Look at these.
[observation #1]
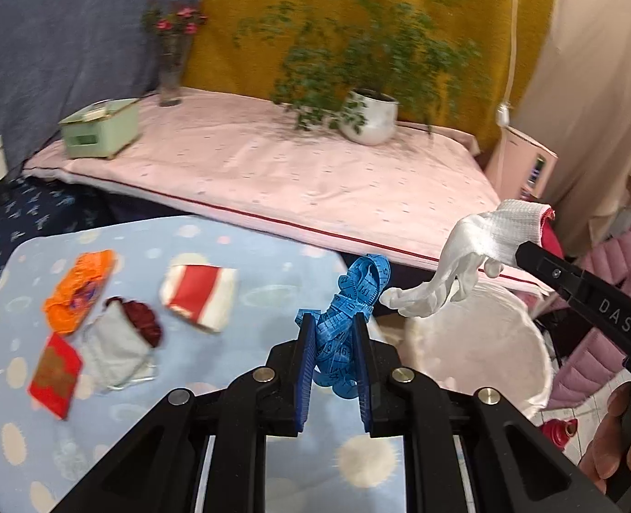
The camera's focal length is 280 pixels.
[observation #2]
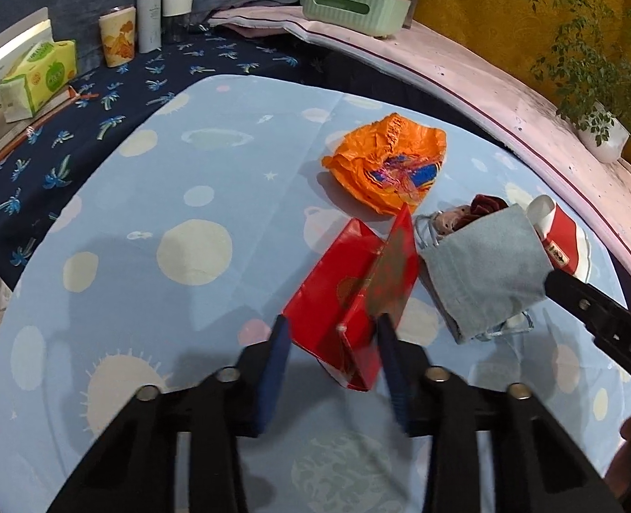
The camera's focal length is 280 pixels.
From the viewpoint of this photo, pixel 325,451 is 4.6 inches away.
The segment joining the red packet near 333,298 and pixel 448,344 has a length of 3.2 inches.
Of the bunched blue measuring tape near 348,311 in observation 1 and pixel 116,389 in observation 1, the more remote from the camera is pixel 116,389 in observation 1.
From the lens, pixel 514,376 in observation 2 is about 5.8 inches away.
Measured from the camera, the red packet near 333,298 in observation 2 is 5.6 inches away.
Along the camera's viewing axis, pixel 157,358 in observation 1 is 10.8 inches out.
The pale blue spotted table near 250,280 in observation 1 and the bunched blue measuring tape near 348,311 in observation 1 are 10.8 inches apart.
